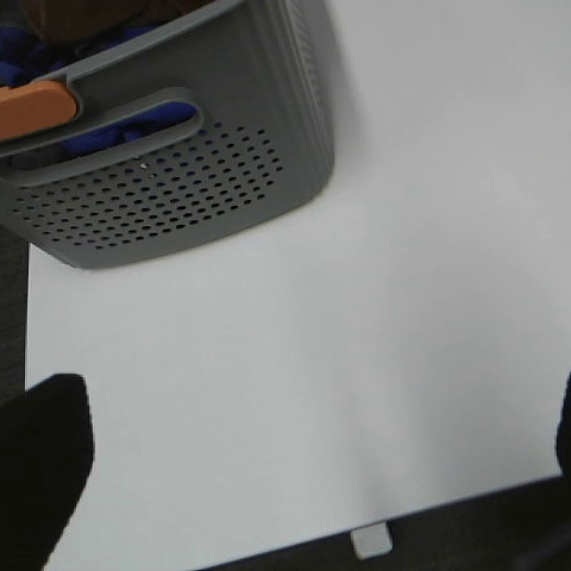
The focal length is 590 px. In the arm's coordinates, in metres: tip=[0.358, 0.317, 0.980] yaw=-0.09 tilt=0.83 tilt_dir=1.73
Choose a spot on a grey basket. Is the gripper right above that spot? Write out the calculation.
Grey basket: at (250, 159)
Going straight down, the gripper lands at: (425, 490)
Gap right in the image ~ -0.093 m
Gap up in the image ~ 0.194 m
Image right, in the arm's axes = (cos(yaw), sin(yaw)) = (cos(-0.09), sin(-0.09)) = (0.996, -0.090)
Image up, in the arm's axes = (-sin(yaw), cos(yaw)) = (0.090, 0.996)
Move = gap right * image right + gap up * image up = -0.093 * (0.996, -0.090) + 0.194 * (0.090, 0.996) = (-0.075, 0.202) m
New position = tip + move = (0.358, 0.317) + (-0.075, 0.202) = (0.283, 0.519) m
Distance to move = sqrt((-0.075)**2 + 0.202**2) = 0.215 m
Lined up (within 0.02 m)? 0.215 >= 0.02, so no
